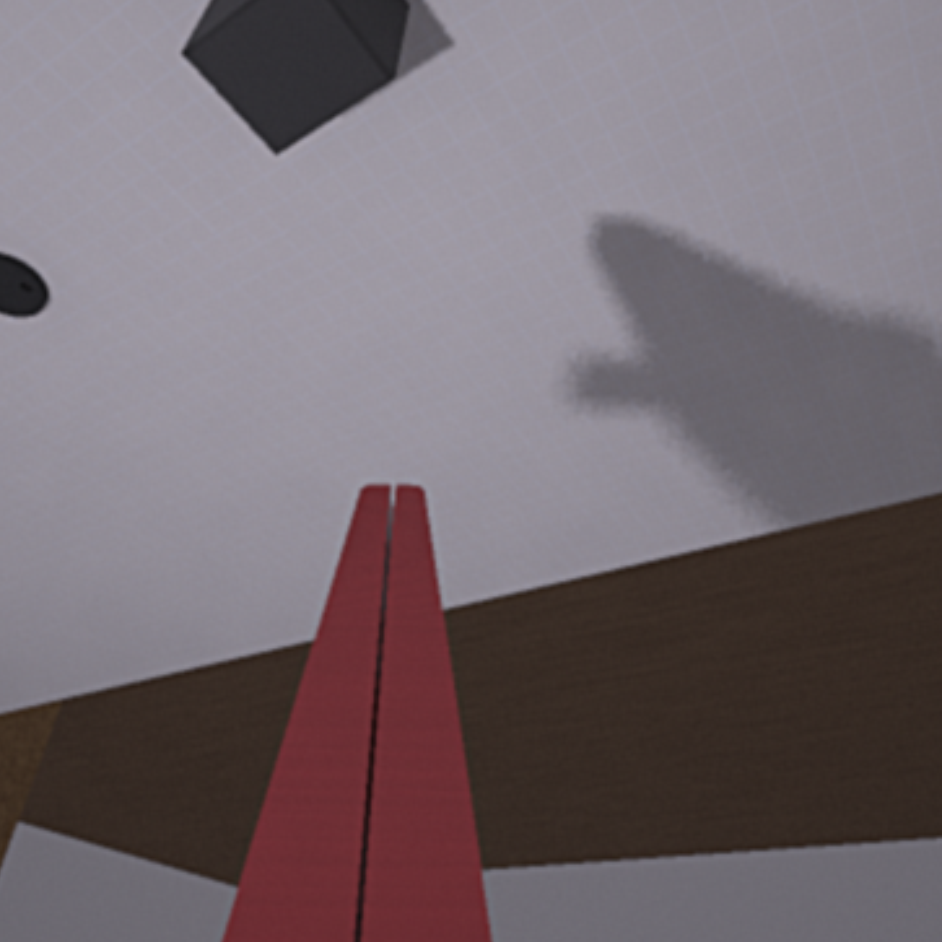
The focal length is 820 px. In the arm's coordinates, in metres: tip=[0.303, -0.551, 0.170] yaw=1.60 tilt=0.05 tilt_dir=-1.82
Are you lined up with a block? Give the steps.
Block: at (302, 29)
Where the gripper would land: (446, 77)
Error right in the picture ≈ -0.028 m
Error up in the picture ≈ 0.030 m
Picture right, in the arm's axes = (cos(yaw), sin(yaw)) = (cos(1.60), sin(1.60)) = (-0.029, 1.000)
Picture up, in the arm's axes = (-sin(yaw), cos(yaw)) = (-1.000, -0.029)
Move = error right · picture right + error up · picture up = -0.028 · (-0.029, 1.000) + 0.030 · (-1.000, -0.029) = (-0.029, -0.029) m
Target = tip + move = (0.303, -0.551) + (-0.029, -0.029) = (0.274, -0.580) m
Distance to move = √((-0.029)² + (-0.029)²) = 0.041 m
Lined up (within 0.02 m)? 0.041 ≥ 0.02, so no
